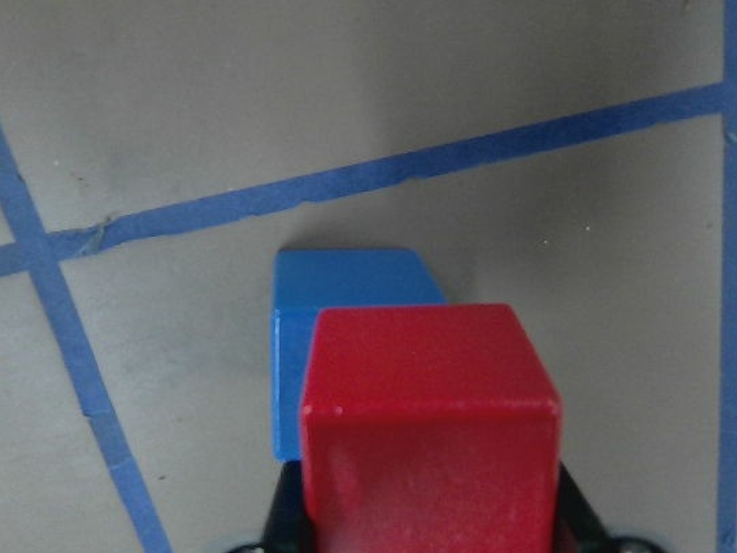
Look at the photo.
distance camera to the spot at 651,60 ... 8.1 inches
closest to lens, the spot at 104,360 or the spot at 455,440 ... the spot at 455,440
camera range to the spot at 692,93 ... 8.3 inches
the spot at 488,275 camera range ... 8.9 inches
distance camera to the spot at 121,330 ... 8.5 inches
